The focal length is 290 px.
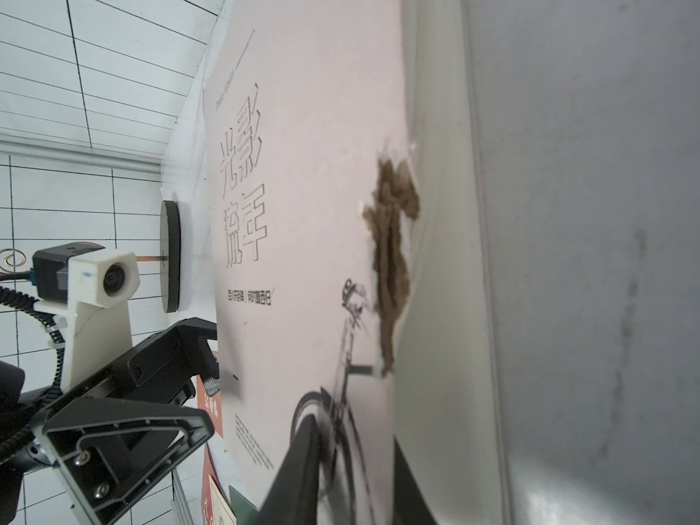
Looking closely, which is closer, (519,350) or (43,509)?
(519,350)

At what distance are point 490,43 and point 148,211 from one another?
84.5 centimetres

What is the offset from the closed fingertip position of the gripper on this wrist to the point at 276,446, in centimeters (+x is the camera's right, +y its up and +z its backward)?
(-3.2, -2.7, -3.8)

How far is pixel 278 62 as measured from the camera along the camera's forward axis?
0.119 m

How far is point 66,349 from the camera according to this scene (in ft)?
0.591

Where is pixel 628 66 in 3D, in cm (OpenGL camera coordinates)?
(6.7, 4.4, -7.2)

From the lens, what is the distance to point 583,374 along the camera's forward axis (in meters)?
0.082

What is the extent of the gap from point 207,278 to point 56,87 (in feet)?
1.251

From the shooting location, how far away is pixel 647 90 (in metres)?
0.070

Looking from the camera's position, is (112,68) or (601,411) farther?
(112,68)

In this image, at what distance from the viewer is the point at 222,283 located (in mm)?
209

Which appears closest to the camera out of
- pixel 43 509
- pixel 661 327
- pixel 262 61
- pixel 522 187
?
pixel 661 327

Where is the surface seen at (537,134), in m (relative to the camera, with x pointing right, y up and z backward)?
(0.055, 0.035, -0.087)

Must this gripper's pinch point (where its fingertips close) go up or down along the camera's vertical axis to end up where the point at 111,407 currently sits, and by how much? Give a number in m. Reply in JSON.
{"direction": "down", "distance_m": 0.023}

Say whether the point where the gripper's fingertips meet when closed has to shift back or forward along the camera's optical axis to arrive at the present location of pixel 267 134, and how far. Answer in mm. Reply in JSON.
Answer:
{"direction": "forward", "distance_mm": 37}

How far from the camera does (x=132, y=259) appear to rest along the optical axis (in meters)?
0.201

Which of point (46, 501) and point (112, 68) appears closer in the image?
point (112, 68)

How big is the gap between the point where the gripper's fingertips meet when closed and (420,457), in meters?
0.026

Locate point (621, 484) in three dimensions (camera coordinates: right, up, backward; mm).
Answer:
(70, -53, -77)

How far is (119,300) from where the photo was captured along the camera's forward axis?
19.3cm

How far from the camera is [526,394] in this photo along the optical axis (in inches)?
3.66

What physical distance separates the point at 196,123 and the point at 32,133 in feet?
1.439

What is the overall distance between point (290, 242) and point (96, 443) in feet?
0.507

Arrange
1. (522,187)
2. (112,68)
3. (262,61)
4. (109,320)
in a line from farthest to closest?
(112,68)
(109,320)
(262,61)
(522,187)

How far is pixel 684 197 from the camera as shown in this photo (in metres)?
0.066

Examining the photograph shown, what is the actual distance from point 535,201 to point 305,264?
7.5cm

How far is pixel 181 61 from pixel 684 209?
1.728 ft
